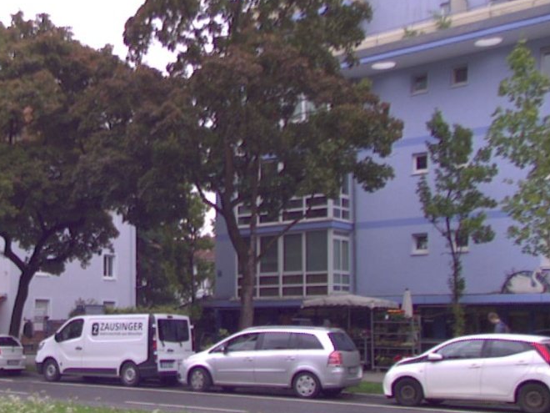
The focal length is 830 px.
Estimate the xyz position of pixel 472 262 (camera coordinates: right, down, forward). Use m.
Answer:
(6.37, 1.90, 30.07)

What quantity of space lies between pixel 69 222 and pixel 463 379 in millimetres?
17508

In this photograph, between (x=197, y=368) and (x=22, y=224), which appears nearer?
(x=197, y=368)

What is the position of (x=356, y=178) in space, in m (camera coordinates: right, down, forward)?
(2.83, -0.96, 32.60)

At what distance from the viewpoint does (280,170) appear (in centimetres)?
2695

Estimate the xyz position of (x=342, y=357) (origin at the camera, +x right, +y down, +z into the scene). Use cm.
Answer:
(144, 325, 1905)

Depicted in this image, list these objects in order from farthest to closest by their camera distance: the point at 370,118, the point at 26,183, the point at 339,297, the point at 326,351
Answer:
1. the point at 339,297
2. the point at 26,183
3. the point at 370,118
4. the point at 326,351

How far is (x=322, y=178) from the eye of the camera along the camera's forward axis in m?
24.1

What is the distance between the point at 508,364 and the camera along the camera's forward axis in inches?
664

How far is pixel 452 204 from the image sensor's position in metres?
26.6

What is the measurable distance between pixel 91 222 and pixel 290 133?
993 cm

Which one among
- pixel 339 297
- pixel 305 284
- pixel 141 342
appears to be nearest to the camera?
pixel 141 342

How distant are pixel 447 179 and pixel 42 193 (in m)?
12.4

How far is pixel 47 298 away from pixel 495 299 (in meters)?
25.2

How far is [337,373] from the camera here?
18861 mm

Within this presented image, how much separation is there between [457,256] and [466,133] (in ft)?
12.0

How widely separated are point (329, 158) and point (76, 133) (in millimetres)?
8129

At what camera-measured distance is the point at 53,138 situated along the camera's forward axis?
26.9 m

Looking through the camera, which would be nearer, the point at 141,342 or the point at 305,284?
the point at 141,342

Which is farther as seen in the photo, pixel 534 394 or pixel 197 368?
pixel 197 368

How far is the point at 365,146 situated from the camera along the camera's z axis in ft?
91.2

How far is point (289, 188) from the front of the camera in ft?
86.4

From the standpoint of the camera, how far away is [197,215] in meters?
33.1
